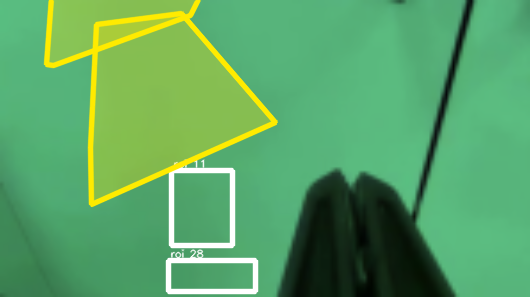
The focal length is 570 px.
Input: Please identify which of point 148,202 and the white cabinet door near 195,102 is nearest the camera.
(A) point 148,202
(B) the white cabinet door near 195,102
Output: B
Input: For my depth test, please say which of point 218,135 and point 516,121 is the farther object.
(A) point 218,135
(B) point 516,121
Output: A
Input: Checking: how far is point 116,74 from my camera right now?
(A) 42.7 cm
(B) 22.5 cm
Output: A
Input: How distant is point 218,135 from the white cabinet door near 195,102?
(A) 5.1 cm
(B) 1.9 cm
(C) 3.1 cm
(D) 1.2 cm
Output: C
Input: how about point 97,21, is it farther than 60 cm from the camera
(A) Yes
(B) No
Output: B
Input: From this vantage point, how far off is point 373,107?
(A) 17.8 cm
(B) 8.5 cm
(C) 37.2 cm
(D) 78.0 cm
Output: C
